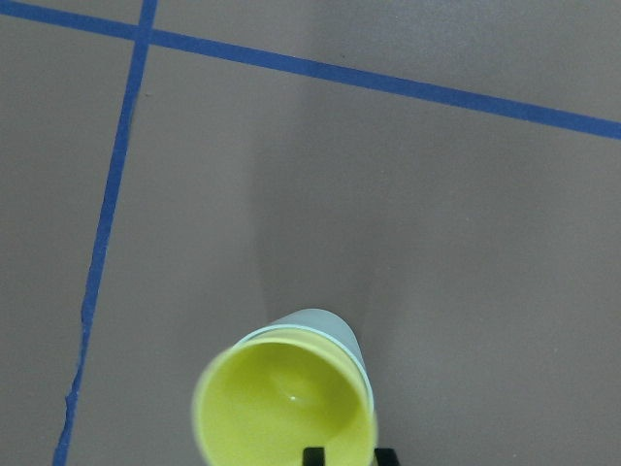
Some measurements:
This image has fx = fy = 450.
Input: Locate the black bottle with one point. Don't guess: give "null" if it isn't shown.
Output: null
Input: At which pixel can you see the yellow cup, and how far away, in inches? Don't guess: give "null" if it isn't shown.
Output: x=280, y=408, 9.7 inches
